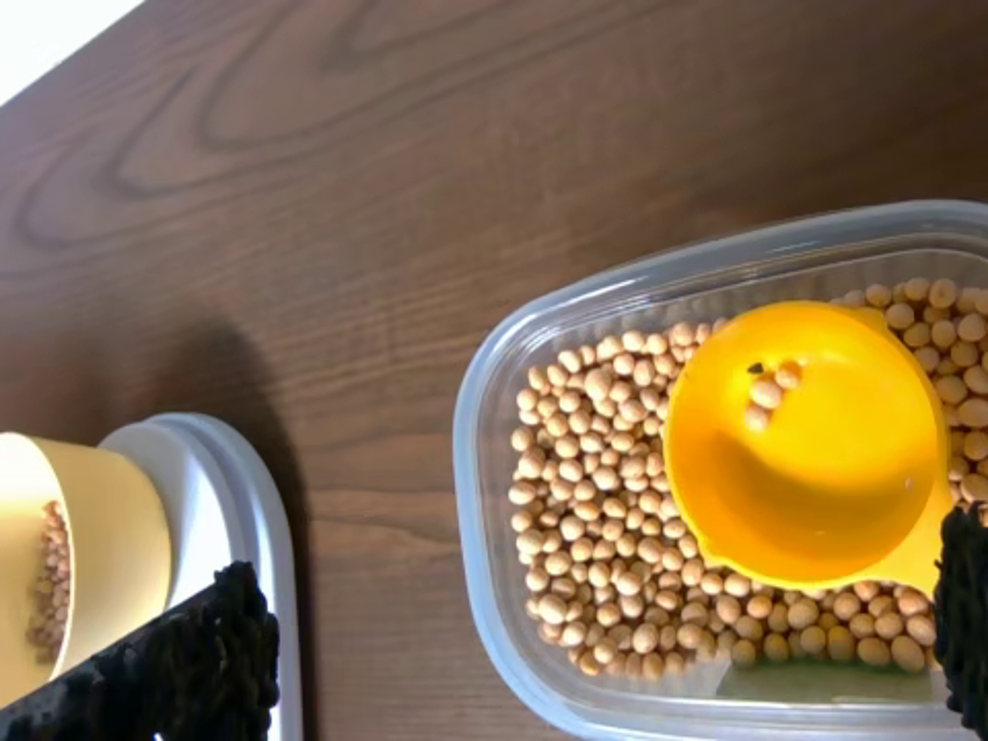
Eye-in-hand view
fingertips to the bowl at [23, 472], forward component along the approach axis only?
6.9 inches

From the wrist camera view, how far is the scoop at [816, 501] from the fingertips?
3.9 inches

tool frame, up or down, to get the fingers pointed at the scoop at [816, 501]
down

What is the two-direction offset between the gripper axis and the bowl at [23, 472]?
9.8 inches left, 3.7 inches down

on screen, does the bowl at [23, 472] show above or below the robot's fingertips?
above

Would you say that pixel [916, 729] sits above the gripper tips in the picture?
no

